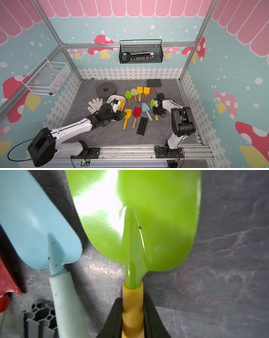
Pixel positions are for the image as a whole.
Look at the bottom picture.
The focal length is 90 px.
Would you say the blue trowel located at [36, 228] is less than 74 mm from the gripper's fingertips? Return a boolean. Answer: False
